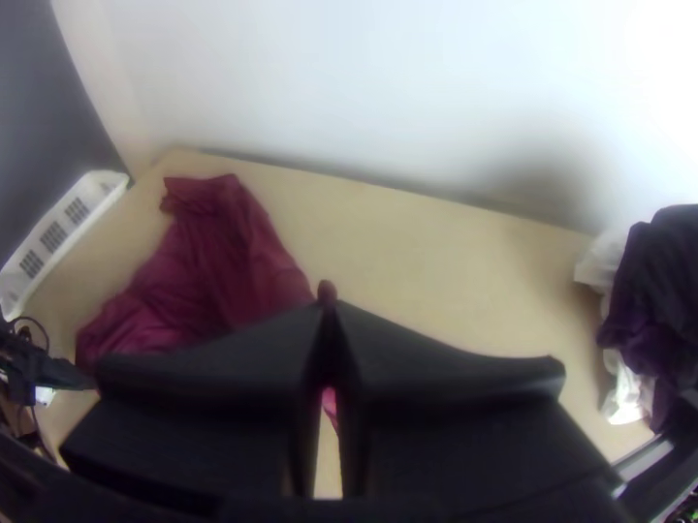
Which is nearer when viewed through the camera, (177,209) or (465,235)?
(465,235)

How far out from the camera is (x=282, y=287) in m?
0.47

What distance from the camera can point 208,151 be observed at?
979 mm

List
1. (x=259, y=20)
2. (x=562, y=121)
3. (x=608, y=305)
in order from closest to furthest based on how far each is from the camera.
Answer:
1. (x=608, y=305)
2. (x=562, y=121)
3. (x=259, y=20)

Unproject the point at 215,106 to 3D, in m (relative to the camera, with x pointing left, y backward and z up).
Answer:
(0.370, -0.798, 0.425)

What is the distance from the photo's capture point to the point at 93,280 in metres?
0.56

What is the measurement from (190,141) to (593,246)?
3.756 feet

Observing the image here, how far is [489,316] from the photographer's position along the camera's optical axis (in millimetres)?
423

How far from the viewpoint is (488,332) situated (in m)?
0.41

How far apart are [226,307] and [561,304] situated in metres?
0.49

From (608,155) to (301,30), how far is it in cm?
63.4

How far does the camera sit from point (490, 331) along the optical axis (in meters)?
0.41

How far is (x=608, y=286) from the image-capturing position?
36.3cm

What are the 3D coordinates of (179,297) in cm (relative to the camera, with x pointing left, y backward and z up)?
(26.9, -48.6, -6.5)

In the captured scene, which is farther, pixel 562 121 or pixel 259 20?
pixel 259 20

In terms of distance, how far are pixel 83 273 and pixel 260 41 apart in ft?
2.15

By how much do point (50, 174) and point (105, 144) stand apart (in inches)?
13.99

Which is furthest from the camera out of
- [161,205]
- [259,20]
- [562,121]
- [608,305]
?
[161,205]

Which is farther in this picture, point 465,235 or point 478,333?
point 465,235

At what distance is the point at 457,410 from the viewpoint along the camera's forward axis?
0.139 feet

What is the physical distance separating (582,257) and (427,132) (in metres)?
0.38

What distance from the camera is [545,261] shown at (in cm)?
45.8

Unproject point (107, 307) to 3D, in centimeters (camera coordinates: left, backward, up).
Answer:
(43.1, -48.2, -9.7)
